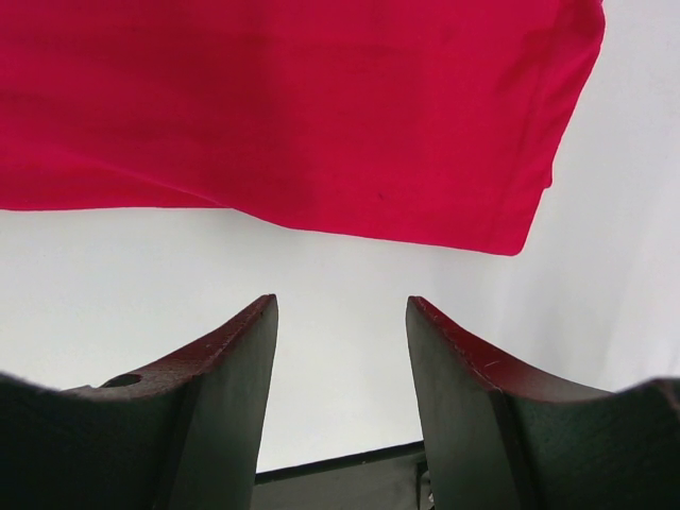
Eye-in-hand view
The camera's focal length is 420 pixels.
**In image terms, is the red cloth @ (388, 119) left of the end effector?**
no

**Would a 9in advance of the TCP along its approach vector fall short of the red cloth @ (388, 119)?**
no

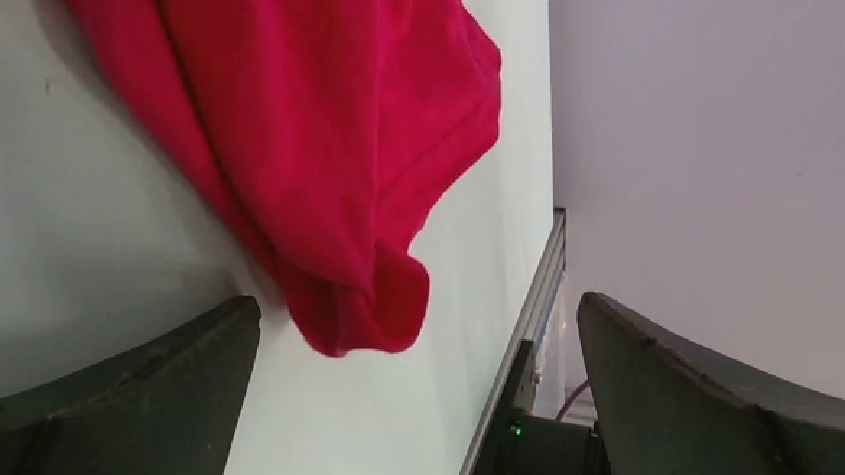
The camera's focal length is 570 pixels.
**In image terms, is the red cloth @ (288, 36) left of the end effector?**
yes

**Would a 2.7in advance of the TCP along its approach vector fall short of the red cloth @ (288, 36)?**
no

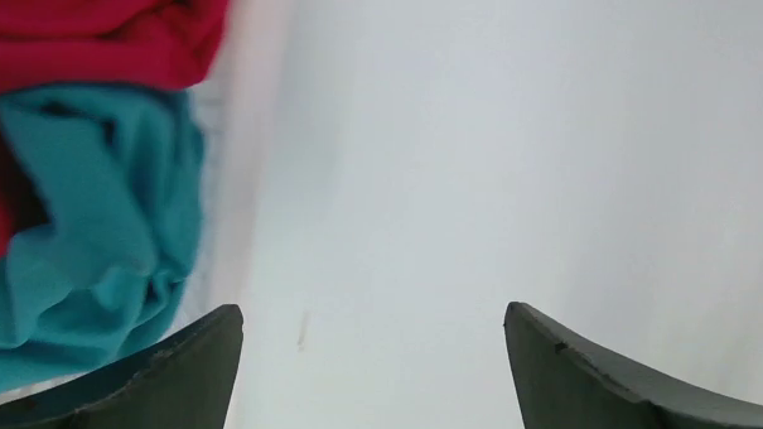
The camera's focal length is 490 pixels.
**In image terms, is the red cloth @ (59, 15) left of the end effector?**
yes

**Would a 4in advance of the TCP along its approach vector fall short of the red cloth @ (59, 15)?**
no

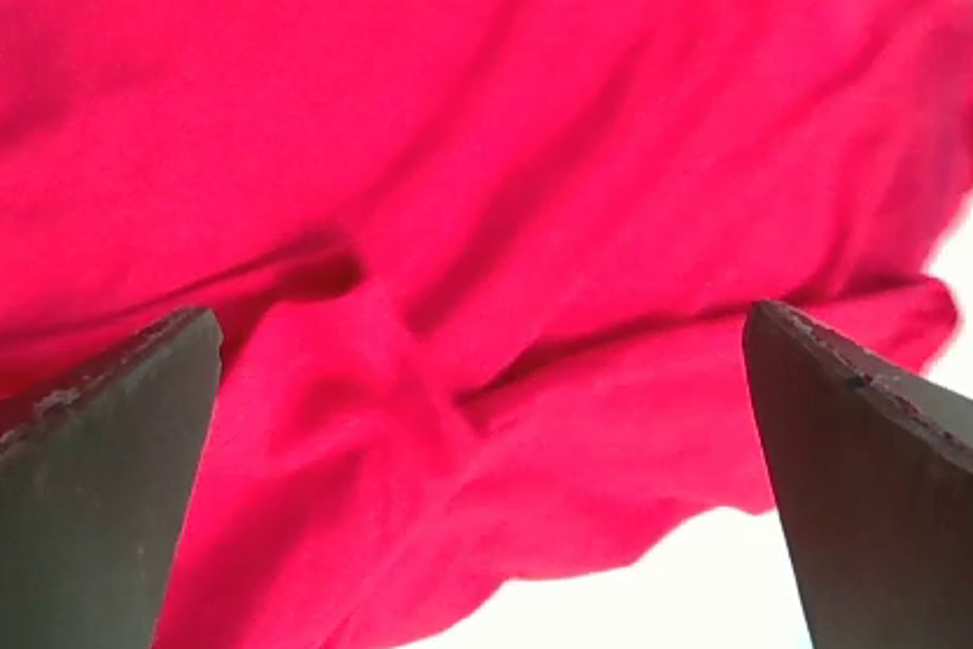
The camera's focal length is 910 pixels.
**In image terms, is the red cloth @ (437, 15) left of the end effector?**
yes

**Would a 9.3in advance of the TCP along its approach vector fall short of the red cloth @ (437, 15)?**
no

